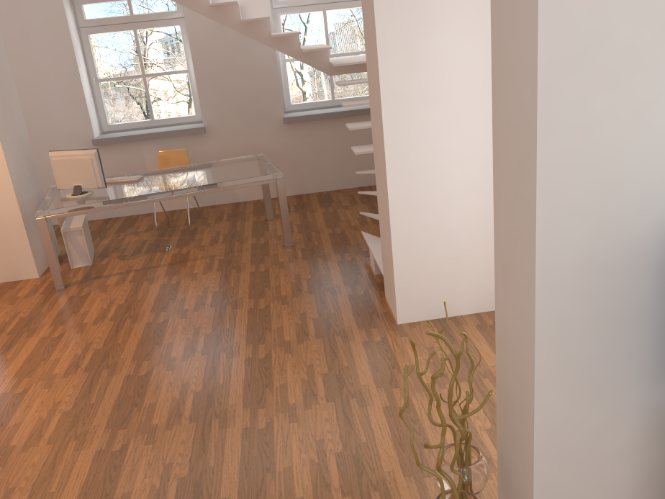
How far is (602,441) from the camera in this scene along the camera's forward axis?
6.63 ft

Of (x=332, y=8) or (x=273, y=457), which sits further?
(x=332, y=8)

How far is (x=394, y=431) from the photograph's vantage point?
11.2 feet

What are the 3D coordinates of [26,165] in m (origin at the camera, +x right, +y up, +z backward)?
(-3.00, 0.83, -6.33)

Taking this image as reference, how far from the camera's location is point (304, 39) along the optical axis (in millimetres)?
9612

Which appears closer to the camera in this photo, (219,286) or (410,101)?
(410,101)

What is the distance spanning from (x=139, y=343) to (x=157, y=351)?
0.24 m

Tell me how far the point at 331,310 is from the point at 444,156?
4.89 feet

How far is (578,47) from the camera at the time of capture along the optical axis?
62.9 inches

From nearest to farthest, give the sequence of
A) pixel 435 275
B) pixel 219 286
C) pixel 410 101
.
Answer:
pixel 410 101
pixel 435 275
pixel 219 286

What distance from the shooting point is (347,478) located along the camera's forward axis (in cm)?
310

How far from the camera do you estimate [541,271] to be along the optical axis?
180 cm

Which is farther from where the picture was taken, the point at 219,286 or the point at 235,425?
the point at 219,286

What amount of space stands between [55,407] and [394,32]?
3119 mm

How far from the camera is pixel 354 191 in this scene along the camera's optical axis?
8125 millimetres

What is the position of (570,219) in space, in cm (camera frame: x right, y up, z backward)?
(66, 8, -175)

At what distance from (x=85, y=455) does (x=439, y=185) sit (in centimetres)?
268

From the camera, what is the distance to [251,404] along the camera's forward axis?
12.5 feet

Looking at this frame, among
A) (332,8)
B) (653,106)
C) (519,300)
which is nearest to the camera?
(653,106)

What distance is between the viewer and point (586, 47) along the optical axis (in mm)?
1600

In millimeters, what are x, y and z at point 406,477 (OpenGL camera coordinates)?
(359, -1098, -3059)

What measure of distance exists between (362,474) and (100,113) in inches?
251

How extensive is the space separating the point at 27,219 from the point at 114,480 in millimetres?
3734
